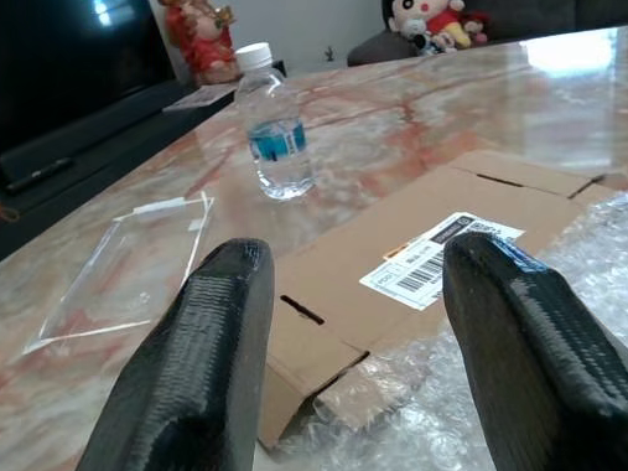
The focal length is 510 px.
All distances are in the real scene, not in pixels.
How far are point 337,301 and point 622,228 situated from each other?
145 millimetres

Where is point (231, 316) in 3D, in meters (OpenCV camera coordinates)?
(-0.011, 0.011, 0.067)

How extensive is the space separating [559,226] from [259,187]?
29.1cm

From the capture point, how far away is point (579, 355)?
0.060 metres

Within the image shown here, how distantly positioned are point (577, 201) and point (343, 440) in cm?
23.2

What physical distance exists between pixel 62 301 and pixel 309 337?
0.769ft

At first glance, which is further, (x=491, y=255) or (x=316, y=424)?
(x=316, y=424)

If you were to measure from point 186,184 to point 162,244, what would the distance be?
155 mm

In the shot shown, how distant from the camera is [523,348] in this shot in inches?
2.60

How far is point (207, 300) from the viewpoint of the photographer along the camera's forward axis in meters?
0.069

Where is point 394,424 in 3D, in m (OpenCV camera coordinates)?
(0.032, 0.074, 0.201)

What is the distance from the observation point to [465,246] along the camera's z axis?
92 mm

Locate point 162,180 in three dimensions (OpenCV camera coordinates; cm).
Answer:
(-18.3, -6.7, 61.4)

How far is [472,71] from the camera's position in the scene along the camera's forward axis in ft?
2.355

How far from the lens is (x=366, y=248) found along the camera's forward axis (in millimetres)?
331

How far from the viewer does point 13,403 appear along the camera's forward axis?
0.304m

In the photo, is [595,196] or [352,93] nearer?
[595,196]

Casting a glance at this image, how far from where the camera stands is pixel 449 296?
10.6 cm

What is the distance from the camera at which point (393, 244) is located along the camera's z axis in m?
0.328

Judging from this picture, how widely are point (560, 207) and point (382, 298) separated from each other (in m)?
0.144

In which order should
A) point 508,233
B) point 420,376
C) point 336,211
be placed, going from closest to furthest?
point 420,376 → point 508,233 → point 336,211

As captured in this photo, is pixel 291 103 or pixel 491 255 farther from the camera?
pixel 291 103

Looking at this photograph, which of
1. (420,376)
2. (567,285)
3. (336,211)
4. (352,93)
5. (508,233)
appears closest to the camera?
(567,285)
